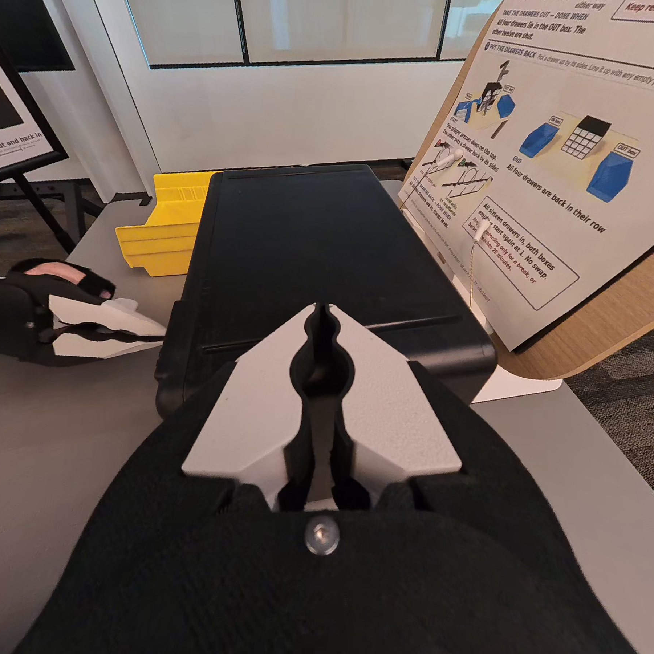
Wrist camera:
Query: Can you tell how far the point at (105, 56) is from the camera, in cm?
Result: Looks like 198.4 cm.
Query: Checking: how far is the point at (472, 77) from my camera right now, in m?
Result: I'd estimate 0.318 m.
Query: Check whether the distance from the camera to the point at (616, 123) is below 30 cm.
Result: yes
